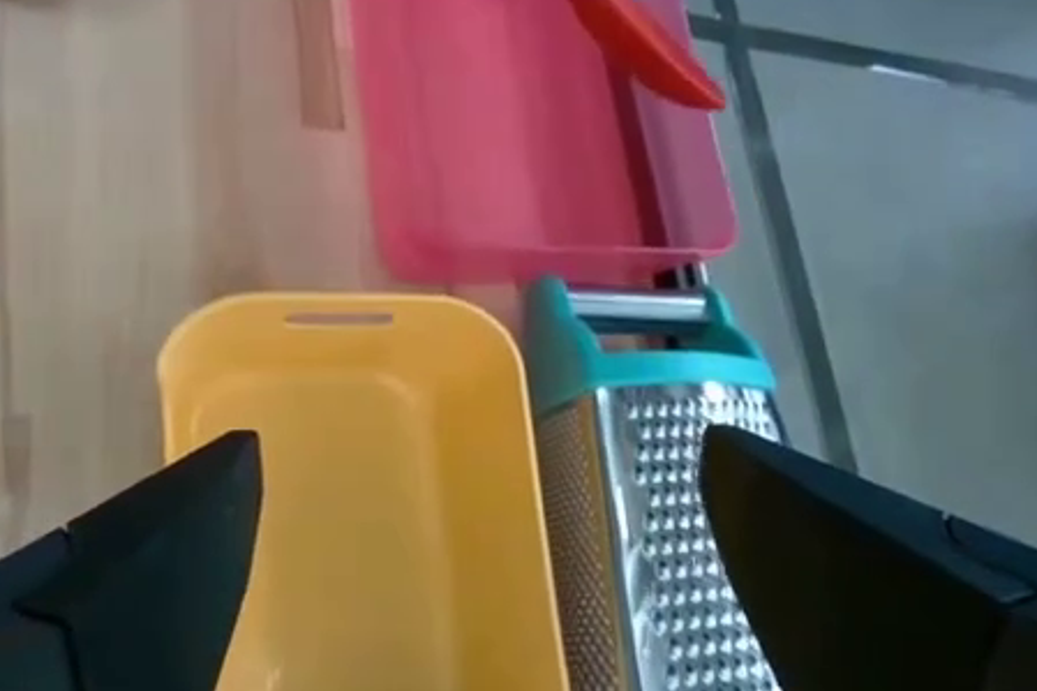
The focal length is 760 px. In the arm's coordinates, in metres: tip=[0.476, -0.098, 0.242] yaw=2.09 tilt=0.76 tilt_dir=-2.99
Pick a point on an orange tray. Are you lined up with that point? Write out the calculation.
Orange tray: pixel (349, 484)
Going straight down, the gripper lands at: (270, 560)
Offset right in the picture ≈ 0.034 m
Offset up in the picture ≈ 0.035 m
Picture right, in the arm's axes = (cos(yaw), sin(yaw)) = (cos(2.09), sin(2.09)) = (-0.496, 0.868)
Picture up, in the arm's axes = (-sin(yaw), cos(yaw)) = (-0.868, -0.496)
Move = offset right × picture right + offset up × picture up = 0.034 × (-0.496, 0.868) + 0.035 × (-0.868, -0.496) = (-0.047, 0.012) m
Target = tip + move = (0.476, -0.098) + (-0.047, 0.012) = (0.429, -0.086) m
Length of the move = √((-0.047)² + 0.012²) = 0.049 m
Lined up (within 0.02 m)? 0.049 ≥ 0.02, so no
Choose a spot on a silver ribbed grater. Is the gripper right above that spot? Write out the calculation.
Silver ribbed grater: pixel (673, 553)
Going straight down, the gripper lands at: (270, 560)
Offset right in the picture ≈ 0.149 m
Offset up in the picture ≈ 0.001 m
Picture right, in the arm's axes = (cos(yaw), sin(yaw)) = (cos(2.09), sin(2.09)) = (-0.496, 0.868)
Picture up, in the arm's axes = (-sin(yaw), cos(yaw)) = (-0.868, -0.496)
Move = offset right × picture right + offset up × picture up = 0.149 × (-0.496, 0.868) + 0.001 × (-0.868, -0.496) = (-0.075, 0.129) m
Target = tip + move = (0.476, -0.098) + (-0.075, 0.129) = (0.401, 0.031) m
Length of the move = √((-0.075)² + 0.129²) = 0.149 m
Lined up (within 0.02 m)? 0.149 ≥ 0.02, so no
